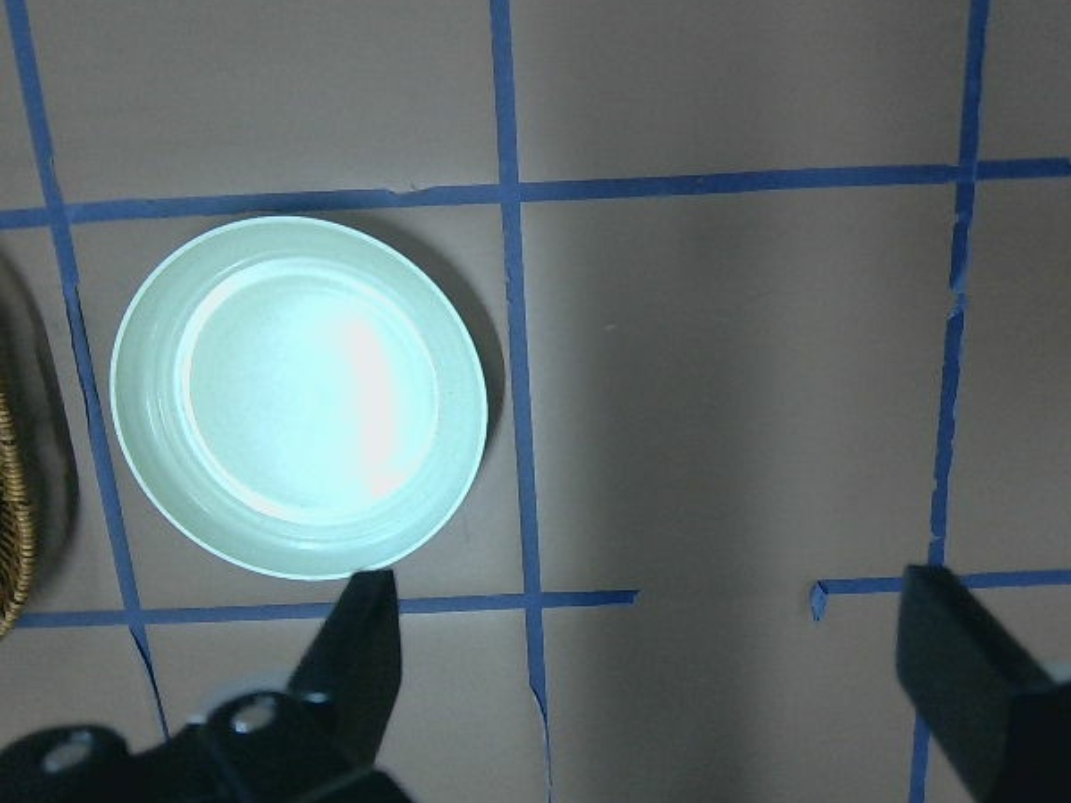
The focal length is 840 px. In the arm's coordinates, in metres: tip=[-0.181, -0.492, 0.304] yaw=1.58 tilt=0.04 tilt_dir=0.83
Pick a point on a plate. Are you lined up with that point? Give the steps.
Plate: at (299, 405)
Spot straight below the gripper: (604, 329)
Error right in the picture ≈ -0.169 m
Error up in the picture ≈ -0.037 m
Picture right, in the arm's axes = (cos(yaw), sin(yaw)) = (cos(1.58), sin(1.58)) = (-0.009, 1.000)
Picture up, in the arm's axes = (-sin(yaw), cos(yaw)) = (-1.000, -0.009)
Move = error right × picture right + error up × picture up = -0.169 × (-0.009, 1.000) + (-0.037) × (-1.000, -0.009) = (0.039, -0.169) m
Goal = tip + move = (-0.181, -0.492) + (0.039, -0.169) = (-0.142, -0.661) m
Length of the move = √(0.039² + (-0.169)²) = 0.173 m
Lined up (within 0.02 m)? 0.173 ≥ 0.02, so no
